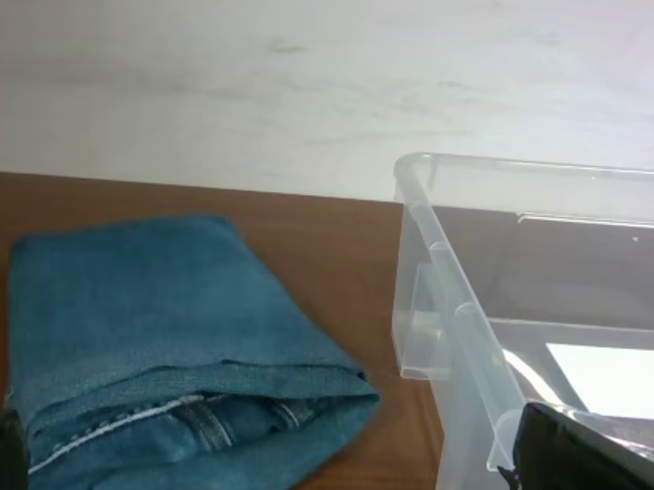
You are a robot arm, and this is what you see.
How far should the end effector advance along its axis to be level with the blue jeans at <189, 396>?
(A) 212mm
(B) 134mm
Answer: B
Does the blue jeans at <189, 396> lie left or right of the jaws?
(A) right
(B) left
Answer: B
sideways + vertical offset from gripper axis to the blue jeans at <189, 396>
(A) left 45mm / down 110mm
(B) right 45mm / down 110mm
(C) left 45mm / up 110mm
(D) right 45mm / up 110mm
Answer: A
